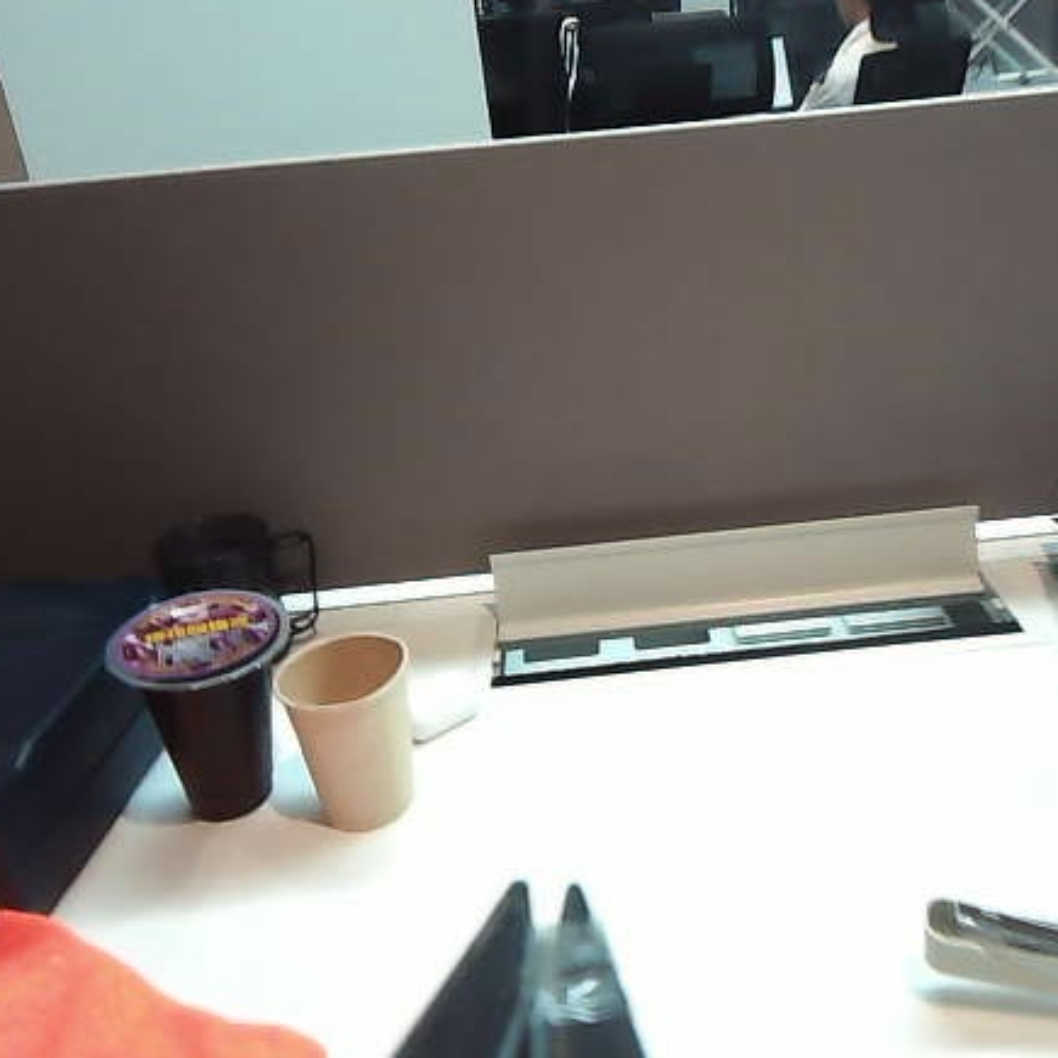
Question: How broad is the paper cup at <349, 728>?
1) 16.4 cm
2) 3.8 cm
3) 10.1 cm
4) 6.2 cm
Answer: 4

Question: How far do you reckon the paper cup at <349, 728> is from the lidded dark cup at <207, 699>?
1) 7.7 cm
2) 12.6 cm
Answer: 1

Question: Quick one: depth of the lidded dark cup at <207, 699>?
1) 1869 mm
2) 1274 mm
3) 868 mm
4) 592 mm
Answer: 4

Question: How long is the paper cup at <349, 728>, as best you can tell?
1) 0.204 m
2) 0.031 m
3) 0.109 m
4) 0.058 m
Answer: 3

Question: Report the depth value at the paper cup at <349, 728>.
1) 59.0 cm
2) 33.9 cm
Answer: 1

